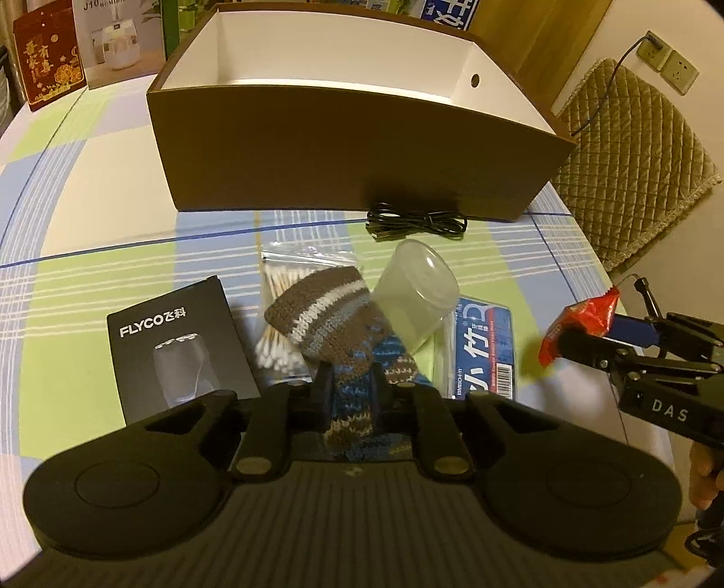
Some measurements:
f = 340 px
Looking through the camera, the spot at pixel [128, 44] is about 298 millimetres away.
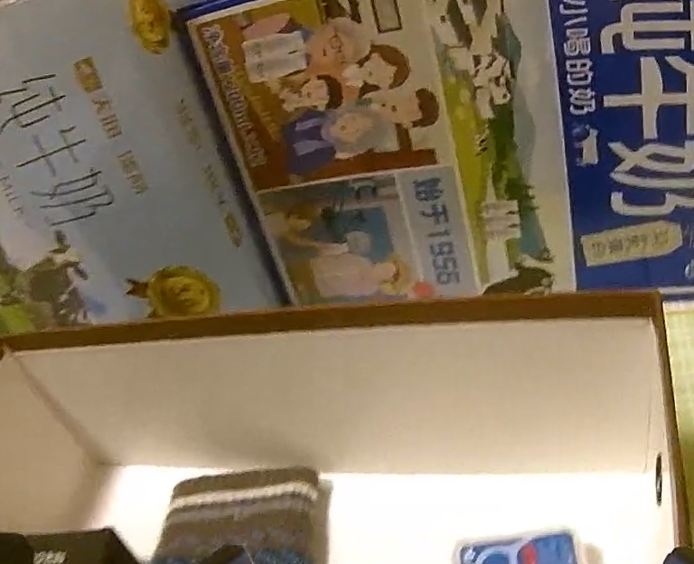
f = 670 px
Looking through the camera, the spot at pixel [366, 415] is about 311 millimetres away.
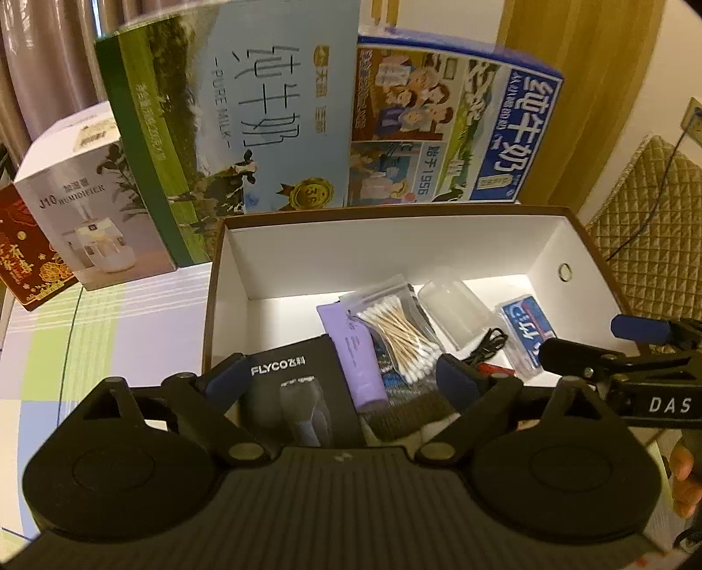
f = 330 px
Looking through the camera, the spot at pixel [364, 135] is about 332 millimetres away.
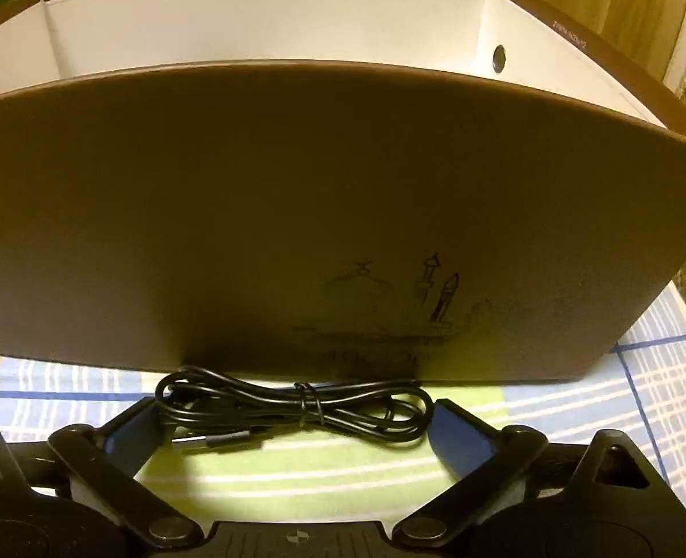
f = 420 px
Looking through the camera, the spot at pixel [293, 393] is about 139 millimetres away.
